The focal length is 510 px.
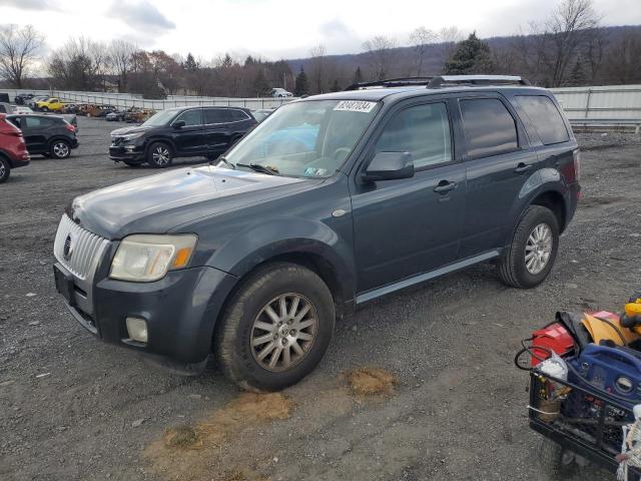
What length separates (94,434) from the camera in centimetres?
290

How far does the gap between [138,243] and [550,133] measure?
4013 millimetres

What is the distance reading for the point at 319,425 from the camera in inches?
116

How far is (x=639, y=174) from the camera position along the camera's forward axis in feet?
39.0

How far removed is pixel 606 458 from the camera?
2.15 meters

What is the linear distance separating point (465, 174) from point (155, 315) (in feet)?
8.56

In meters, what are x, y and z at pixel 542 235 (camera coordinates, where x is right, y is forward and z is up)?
(2.13, 4.89, 0.04)

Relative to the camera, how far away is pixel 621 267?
219 inches

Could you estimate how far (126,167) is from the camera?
15.0 meters

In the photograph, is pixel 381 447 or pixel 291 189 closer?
pixel 381 447

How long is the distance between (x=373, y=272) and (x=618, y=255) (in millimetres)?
3929

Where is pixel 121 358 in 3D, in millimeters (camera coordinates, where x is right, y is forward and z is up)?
(-1450, 3719, -858)

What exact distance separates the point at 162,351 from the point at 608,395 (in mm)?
2211

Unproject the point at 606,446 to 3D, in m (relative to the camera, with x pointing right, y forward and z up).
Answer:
(1.21, 2.17, -0.87)

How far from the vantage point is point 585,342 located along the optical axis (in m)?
2.57

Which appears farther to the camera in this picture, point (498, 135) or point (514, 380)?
point (498, 135)

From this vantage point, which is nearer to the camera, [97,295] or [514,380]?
[97,295]

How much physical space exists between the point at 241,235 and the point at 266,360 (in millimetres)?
816

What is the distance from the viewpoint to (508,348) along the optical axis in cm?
385

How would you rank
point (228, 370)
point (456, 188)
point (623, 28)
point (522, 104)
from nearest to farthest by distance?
point (228, 370), point (456, 188), point (522, 104), point (623, 28)

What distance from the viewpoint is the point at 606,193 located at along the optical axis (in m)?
9.84

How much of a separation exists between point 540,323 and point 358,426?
212 cm

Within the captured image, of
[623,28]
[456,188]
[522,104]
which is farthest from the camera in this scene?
[623,28]
